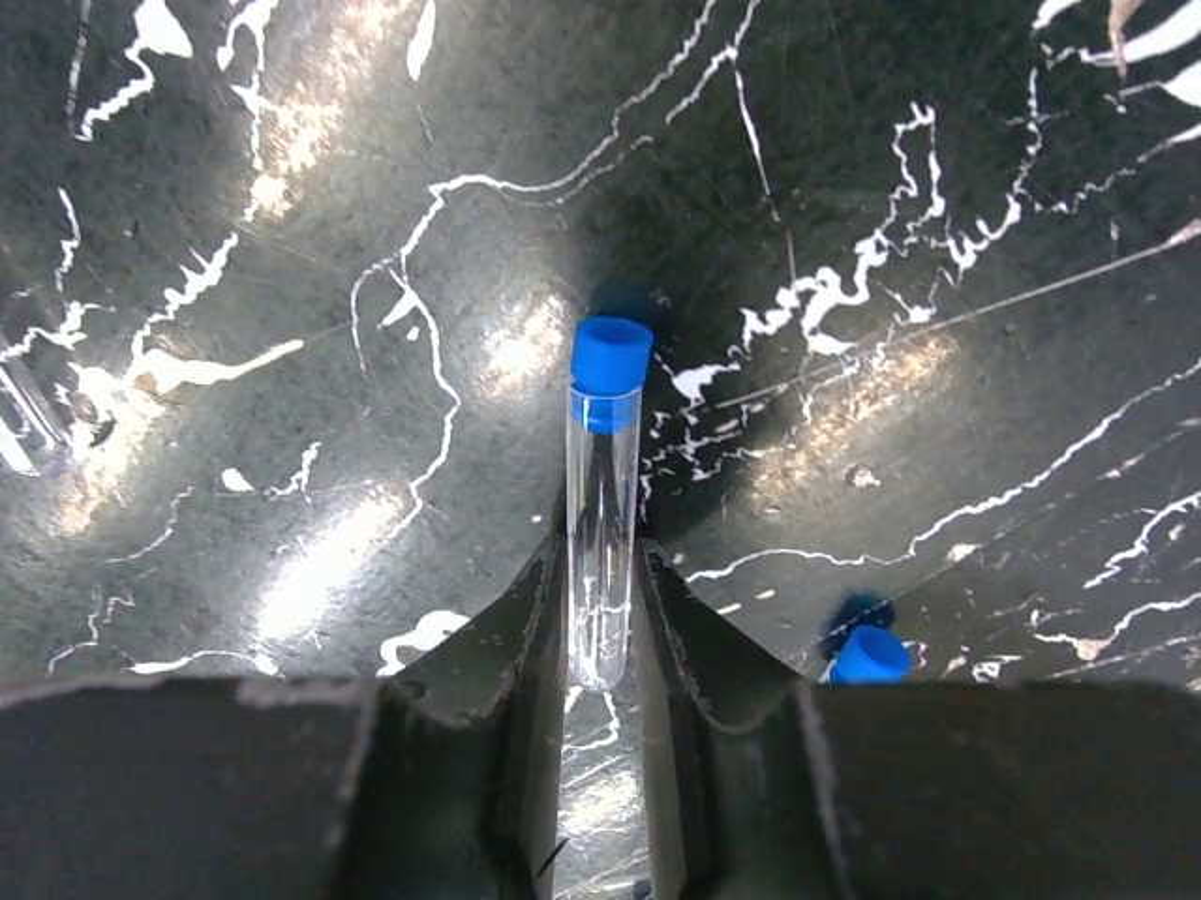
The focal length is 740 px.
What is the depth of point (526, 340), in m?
0.13
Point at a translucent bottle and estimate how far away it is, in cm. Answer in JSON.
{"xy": [610, 355], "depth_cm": 11.6}
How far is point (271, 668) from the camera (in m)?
0.18
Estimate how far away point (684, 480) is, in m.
0.14
